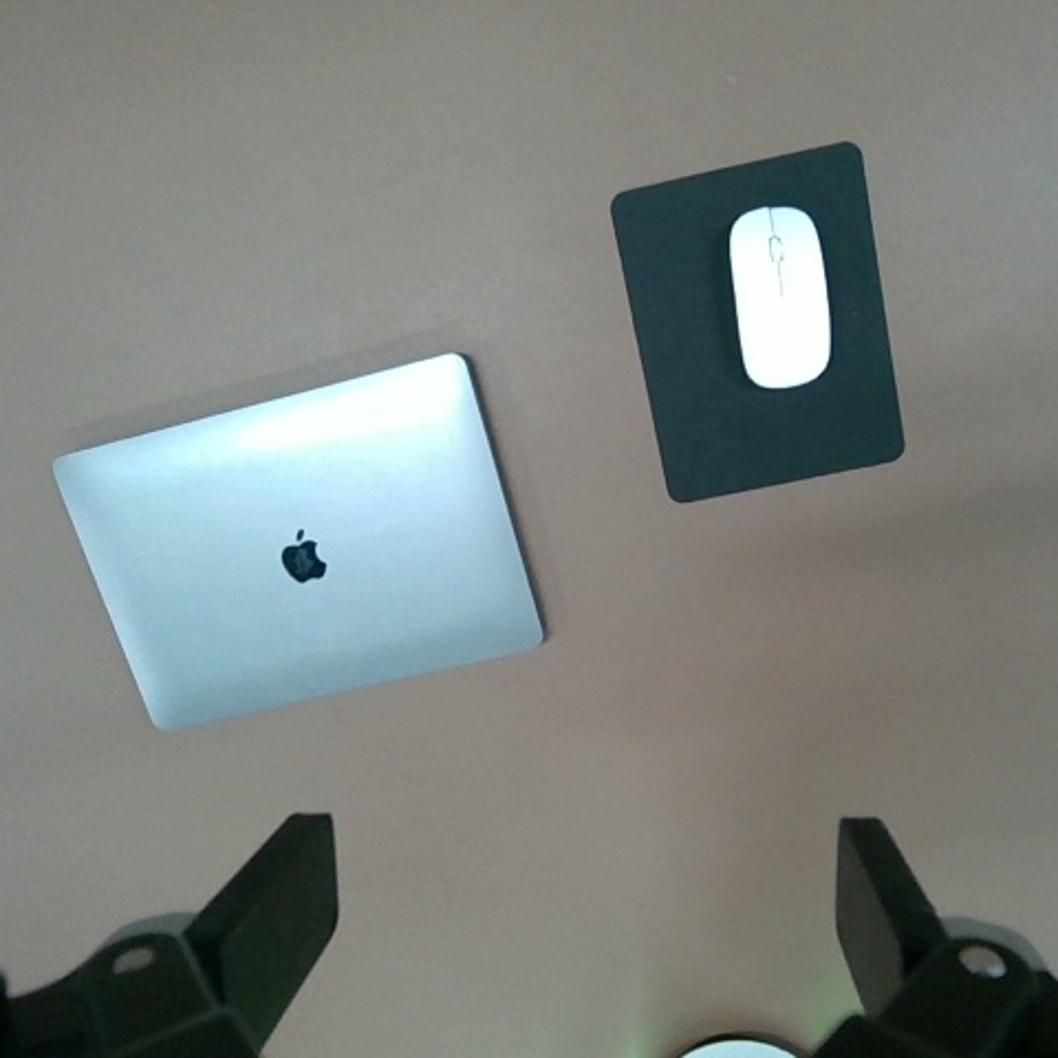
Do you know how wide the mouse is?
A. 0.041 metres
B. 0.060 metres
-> B
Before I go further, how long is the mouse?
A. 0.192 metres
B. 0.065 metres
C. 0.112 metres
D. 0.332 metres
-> C
